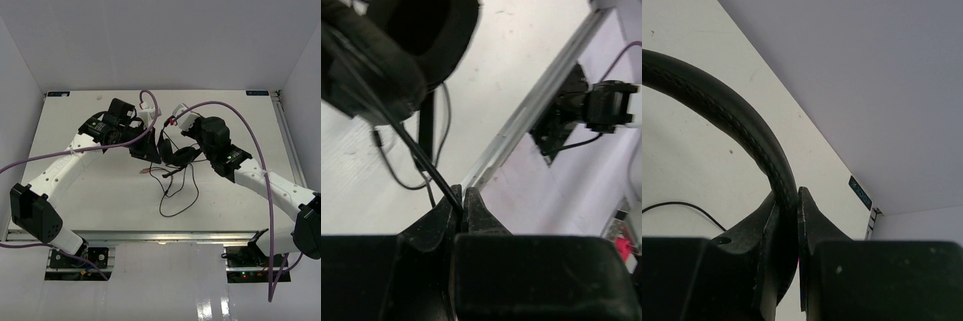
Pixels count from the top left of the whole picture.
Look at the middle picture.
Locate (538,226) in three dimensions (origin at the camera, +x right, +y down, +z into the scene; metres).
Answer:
(0.125, 0.146, 0.578)

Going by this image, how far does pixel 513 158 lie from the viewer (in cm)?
48.7

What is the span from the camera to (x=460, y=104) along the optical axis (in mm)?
400

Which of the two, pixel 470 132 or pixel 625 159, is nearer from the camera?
pixel 470 132

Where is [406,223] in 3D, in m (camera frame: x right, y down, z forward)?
(-0.108, 0.091, 0.373)

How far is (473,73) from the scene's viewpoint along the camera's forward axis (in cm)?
40.5

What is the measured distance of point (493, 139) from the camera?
454 mm

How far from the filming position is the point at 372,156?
329 mm

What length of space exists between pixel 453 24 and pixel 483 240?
0.598ft

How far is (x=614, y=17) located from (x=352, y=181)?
66.5 cm

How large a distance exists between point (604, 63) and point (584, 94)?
20.1cm

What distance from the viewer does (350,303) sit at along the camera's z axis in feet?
0.095

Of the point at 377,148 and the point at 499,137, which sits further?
the point at 499,137

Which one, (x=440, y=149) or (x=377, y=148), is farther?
(x=440, y=149)

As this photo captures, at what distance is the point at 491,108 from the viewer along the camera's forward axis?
439 mm

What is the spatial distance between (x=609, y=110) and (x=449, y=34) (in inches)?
12.95

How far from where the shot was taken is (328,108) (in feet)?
0.951
